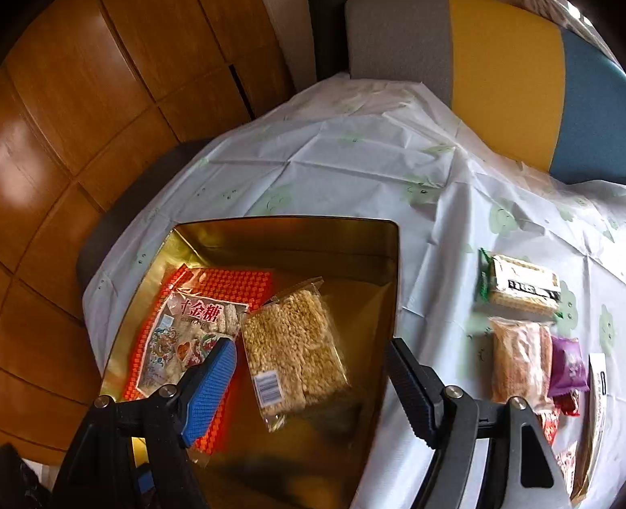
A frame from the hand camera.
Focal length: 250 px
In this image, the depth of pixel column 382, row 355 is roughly 19 centimeters.
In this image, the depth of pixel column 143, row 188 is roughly 59 centimeters.
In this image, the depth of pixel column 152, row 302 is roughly 26 centimeters.
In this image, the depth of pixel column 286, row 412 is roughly 15 centimeters.
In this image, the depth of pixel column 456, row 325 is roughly 17 centimeters.
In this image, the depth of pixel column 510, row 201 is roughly 24 centimeters.
